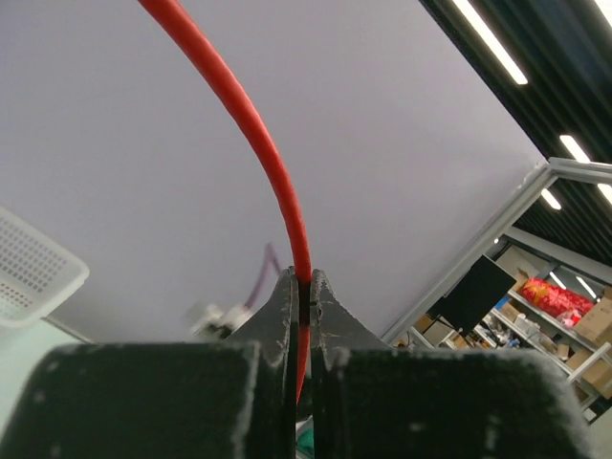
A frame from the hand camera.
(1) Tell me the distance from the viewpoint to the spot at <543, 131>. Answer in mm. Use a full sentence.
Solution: Along the camera's viewing axis, the spot at <543, 131> is 2850 mm out.
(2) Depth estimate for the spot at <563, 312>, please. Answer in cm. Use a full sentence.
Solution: The camera sees the spot at <563, 312> at a depth of 353.1 cm.
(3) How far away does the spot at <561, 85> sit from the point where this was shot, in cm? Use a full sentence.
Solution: Measured from the camera, the spot at <561, 85> is 232.9 cm away.
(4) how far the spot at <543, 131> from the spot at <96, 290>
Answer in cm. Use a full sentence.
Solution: In the real scene, the spot at <543, 131> and the spot at <96, 290> are separated by 318.7 cm, point to point.
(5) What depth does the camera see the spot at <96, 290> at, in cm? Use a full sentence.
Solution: From the lens, the spot at <96, 290> is about 79.0 cm away.
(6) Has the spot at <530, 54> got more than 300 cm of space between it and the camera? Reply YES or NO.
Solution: NO
